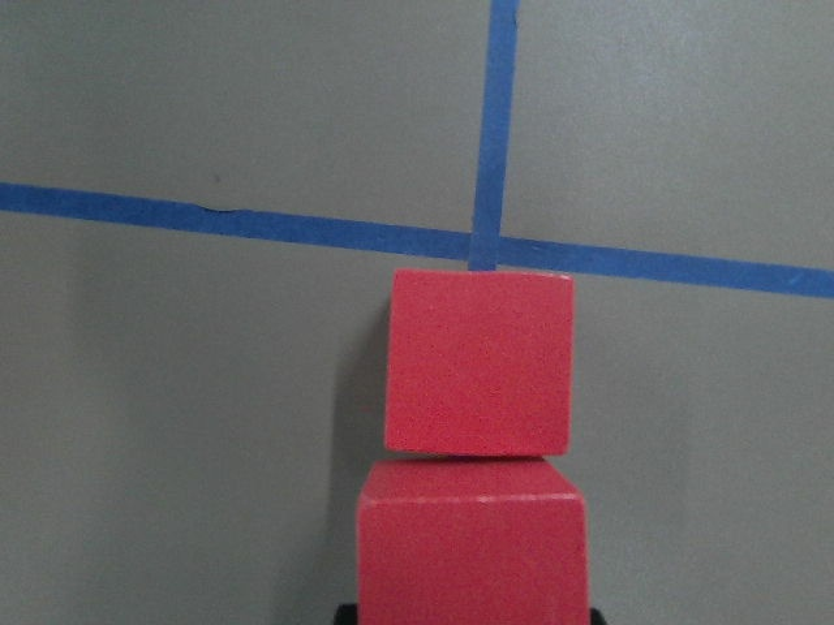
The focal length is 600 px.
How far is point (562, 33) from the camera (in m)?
0.214
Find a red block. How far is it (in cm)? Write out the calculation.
Position in the image: (471, 541)
Opposite edges: (359, 541), (584, 541)
Span in pixels = 584 - 359 = 225 px
Physical span ≈ 5.0 cm
Depth = focal length * physical span / span in pixels = 600 * 5.0 / 225 = 13.3 cm
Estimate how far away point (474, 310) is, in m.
0.163
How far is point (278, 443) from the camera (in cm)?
21.3
